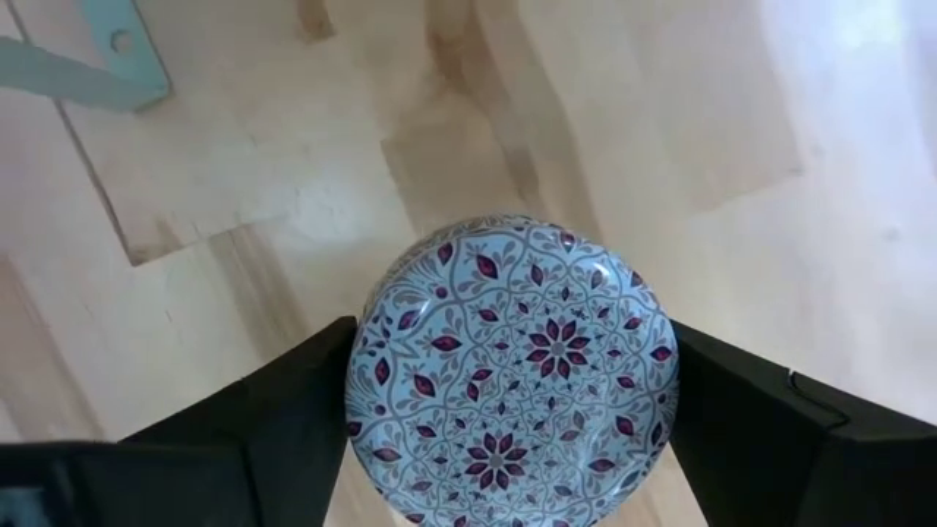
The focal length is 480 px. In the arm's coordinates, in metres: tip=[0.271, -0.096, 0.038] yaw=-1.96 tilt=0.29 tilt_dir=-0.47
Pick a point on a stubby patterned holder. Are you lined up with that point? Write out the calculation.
Stubby patterned holder: at (513, 372)
Spot straight below the gripper: (513, 342)
Error right in the picture ≈ -0.003 m
Error up in the picture ≈ 0.000 m
Picture right, in the arm's axes = (cos(yaw), sin(yaw)) = (cos(-1.96), sin(-1.96)) = (-0.379, -0.925)
Picture up, in the arm's axes = (-sin(yaw), cos(yaw)) = (0.925, -0.379)
Move = error right × picture right + error up × picture up = -0.003 × (-0.379, -0.925) + 0.000 × (0.925, -0.379) = (0.001, 0.003) m
Goal = tip + move = (0.271, -0.096) + (0.001, 0.003) = (0.272, -0.093) m
Length of the move = √(0.001² + 0.003²) = 0.003 m
Lined up (within 0.02 m)? 0.003 < 0.02, so yes
